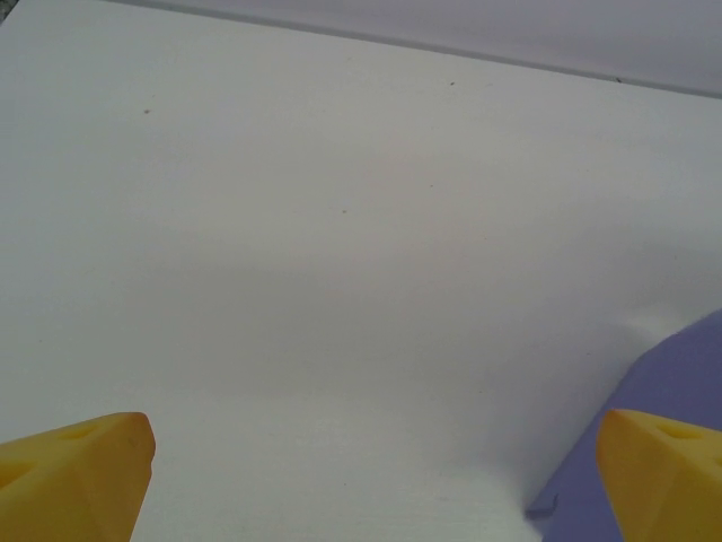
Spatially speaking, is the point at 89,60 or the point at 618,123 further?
the point at 618,123

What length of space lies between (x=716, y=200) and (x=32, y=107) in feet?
2.115

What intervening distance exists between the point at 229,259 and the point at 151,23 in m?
0.292

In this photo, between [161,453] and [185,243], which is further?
[185,243]

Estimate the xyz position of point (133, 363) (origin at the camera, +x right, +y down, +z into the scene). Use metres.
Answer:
(-0.138, 0.057, 0.271)

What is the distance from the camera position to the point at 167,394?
0.265 metres

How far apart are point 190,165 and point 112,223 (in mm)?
76

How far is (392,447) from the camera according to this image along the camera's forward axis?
0.272 meters

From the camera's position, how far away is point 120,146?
1.160 ft

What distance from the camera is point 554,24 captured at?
1.585 ft

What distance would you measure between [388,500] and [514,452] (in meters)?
0.089

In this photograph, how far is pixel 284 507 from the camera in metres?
0.246

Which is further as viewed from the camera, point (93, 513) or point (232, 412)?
point (232, 412)

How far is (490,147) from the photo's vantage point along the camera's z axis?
0.430 metres

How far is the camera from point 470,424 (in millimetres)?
288

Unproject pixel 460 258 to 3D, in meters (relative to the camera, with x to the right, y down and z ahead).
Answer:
(0.083, -0.010, 0.355)

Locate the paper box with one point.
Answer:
(676, 367)

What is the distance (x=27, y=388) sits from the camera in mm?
253
